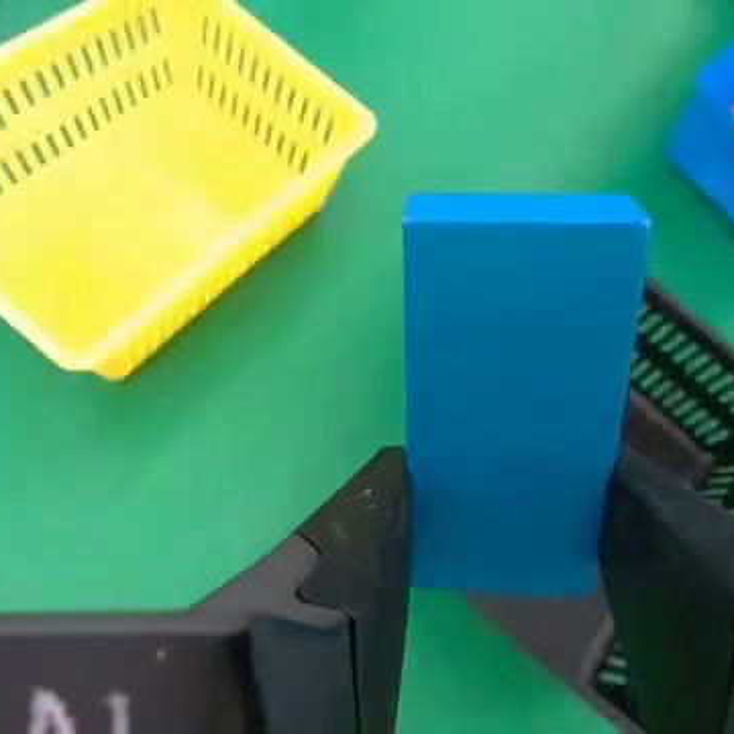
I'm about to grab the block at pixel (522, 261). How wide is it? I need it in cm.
Around 3.0 cm
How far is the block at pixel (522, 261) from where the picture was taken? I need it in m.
Around 0.081 m
